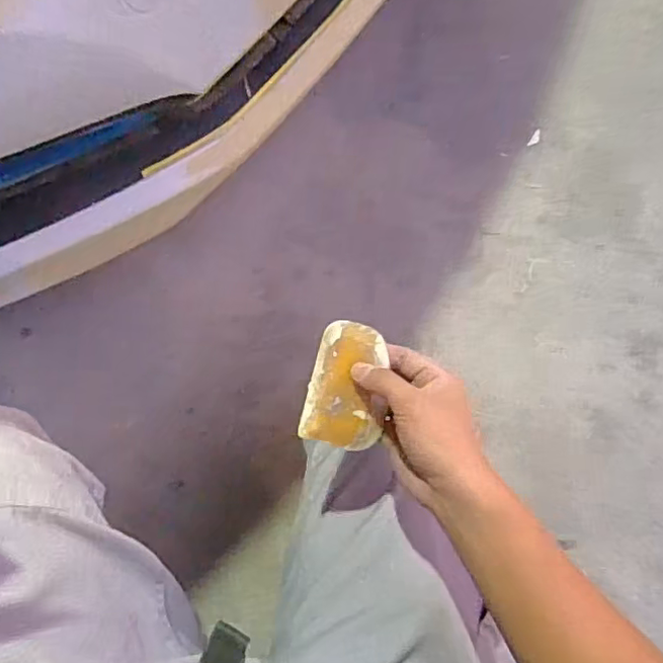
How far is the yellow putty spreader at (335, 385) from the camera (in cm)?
47.1
